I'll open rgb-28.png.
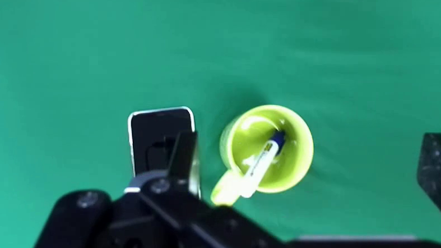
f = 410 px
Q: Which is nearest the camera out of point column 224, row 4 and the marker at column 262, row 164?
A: From the camera's viewpoint, the closer of point column 224, row 4 and the marker at column 262, row 164 is the marker at column 262, row 164.
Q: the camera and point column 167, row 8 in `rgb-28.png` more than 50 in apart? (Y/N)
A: N
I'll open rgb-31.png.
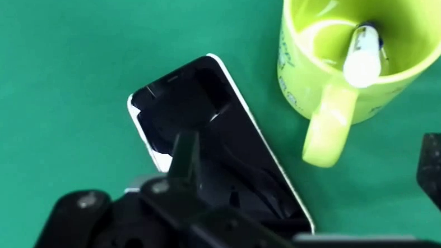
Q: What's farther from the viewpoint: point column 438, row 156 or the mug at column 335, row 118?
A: Between point column 438, row 156 and the mug at column 335, row 118, the object deeper in the scene is the mug at column 335, row 118.
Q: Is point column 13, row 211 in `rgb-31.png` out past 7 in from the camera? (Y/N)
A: Y
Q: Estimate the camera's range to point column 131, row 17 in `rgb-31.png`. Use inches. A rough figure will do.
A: Seen from the camera, point column 131, row 17 in `rgb-31.png` lies at a depth of 13 in.
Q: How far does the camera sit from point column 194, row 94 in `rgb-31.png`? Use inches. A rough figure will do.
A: Seen from the camera, point column 194, row 94 in `rgb-31.png` lies at a depth of 12 in.
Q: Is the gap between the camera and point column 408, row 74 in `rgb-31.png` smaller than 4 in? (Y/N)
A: N
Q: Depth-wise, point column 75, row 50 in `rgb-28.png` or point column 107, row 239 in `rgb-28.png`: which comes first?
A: Of point column 75, row 50 in `rgb-28.png` and point column 107, row 239 in `rgb-28.png`, the one in front from the camera's view is point column 107, row 239 in `rgb-28.png`.
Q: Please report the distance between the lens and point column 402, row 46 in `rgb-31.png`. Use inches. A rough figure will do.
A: Point column 402, row 46 in `rgb-31.png` lies at roughly 10 in from the camera.
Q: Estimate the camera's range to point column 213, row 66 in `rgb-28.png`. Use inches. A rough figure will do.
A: The distance from the camera to point column 213, row 66 in `rgb-28.png` is 20 in.
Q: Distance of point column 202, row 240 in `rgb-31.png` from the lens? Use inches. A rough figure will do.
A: Measured from the camera, point column 202, row 240 in `rgb-31.png` is 4 in away.
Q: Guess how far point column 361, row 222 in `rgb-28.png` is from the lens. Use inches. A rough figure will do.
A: From where the picture was taken, point column 361, row 222 in `rgb-28.png` is about 20 in away.
